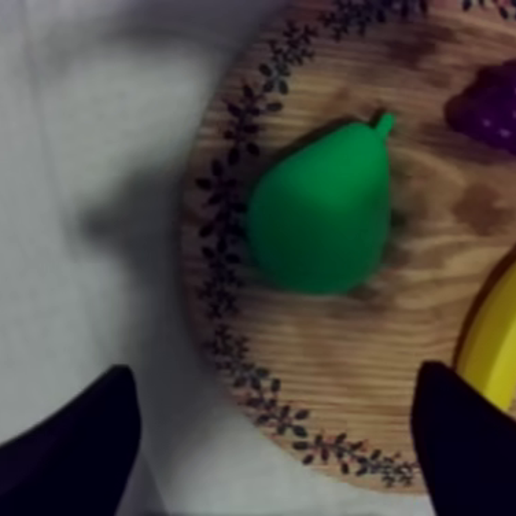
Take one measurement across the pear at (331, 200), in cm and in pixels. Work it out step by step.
True size ≈ 6.0 cm
Edges: (248, 198), (389, 203)
Size in the image = sqrt((389 - 248)^2 + (203 - 198)^2) = 141 px
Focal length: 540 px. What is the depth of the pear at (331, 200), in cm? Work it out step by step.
Distance from the camera = focal length * true size / size in the image = 540 * 6.0 / 141 = 23.0 cm
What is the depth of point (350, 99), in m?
0.254
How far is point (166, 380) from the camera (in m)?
0.273
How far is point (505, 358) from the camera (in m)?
0.253
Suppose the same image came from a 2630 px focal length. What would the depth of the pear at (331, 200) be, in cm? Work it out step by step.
Distance from the camera = focal length * true size / size in the image = 2630 * 6.0 / 141 = 111.9 cm
